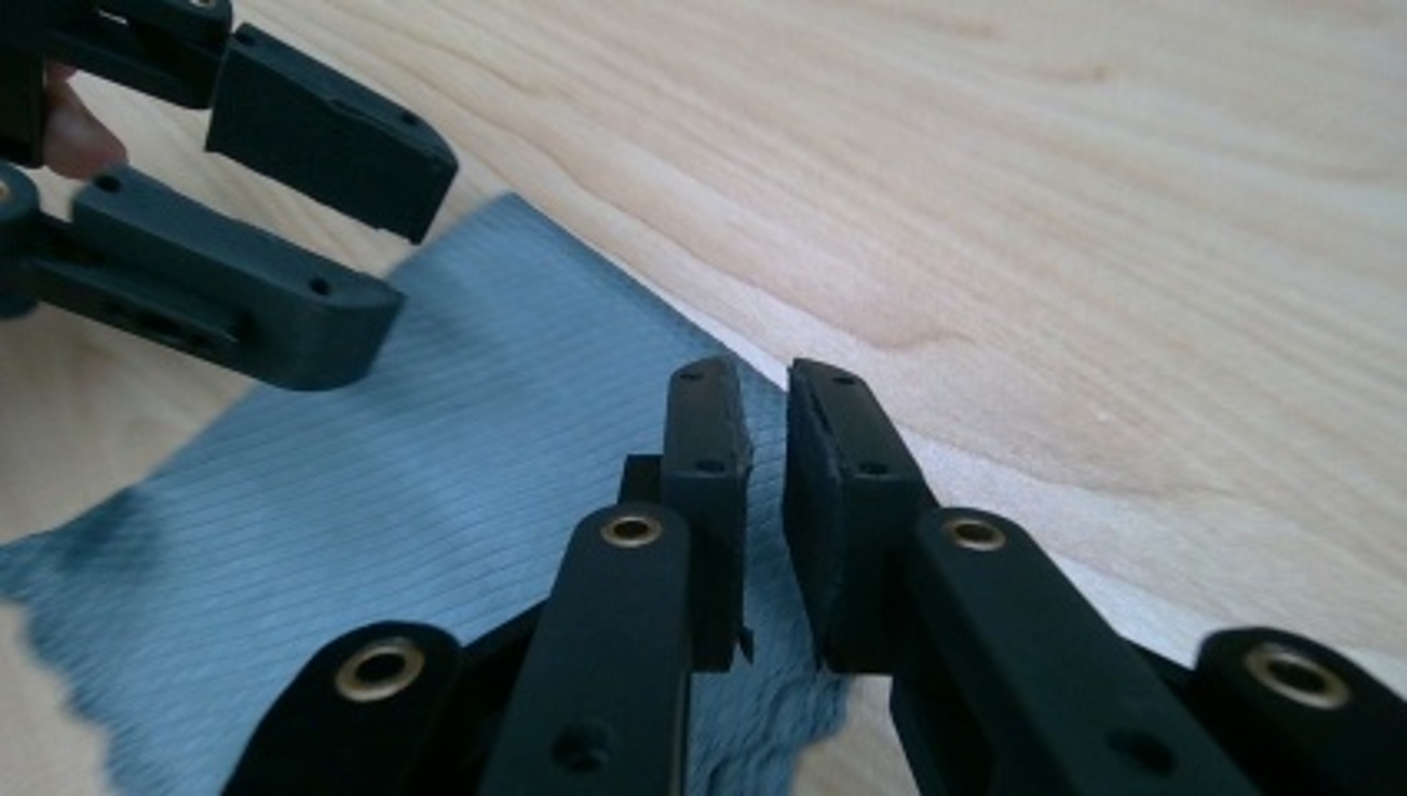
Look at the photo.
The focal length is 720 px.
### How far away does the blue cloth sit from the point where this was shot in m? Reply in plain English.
The camera is separated from the blue cloth by 0.149 metres.

